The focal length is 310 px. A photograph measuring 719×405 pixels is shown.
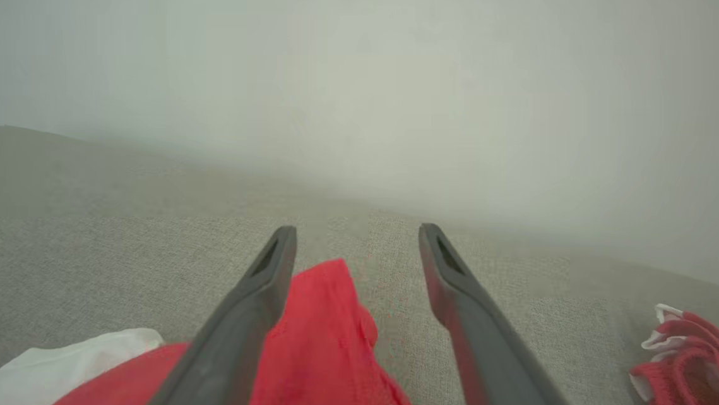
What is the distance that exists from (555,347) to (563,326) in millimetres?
24

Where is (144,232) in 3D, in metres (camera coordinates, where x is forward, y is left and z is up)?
(0.272, 0.188, -0.026)

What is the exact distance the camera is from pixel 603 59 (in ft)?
0.99

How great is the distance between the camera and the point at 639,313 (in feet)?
0.76

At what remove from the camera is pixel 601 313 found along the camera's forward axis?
227 mm

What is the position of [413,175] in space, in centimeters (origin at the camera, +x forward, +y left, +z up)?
(43.1, -7.5, 3.8)

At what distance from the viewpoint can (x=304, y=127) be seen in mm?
438

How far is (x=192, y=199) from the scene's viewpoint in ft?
1.05

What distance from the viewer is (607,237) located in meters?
0.40

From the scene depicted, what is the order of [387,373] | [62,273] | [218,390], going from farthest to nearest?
[62,273] > [387,373] > [218,390]

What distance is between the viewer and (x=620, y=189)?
360 millimetres

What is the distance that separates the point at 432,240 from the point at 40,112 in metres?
0.80

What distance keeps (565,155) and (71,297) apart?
48.8 centimetres

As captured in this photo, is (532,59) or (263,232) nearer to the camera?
(263,232)

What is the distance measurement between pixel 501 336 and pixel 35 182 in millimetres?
467

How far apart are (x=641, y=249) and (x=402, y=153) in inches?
13.73

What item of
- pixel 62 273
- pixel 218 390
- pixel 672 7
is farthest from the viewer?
pixel 672 7

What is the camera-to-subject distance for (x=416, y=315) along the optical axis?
0.712ft

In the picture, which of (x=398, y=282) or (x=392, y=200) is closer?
(x=398, y=282)

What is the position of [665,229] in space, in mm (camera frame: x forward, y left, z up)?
(368, -391, -33)

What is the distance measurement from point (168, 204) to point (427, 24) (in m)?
0.32

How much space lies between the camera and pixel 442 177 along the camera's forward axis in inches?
16.53

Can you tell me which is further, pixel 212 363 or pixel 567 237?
pixel 567 237
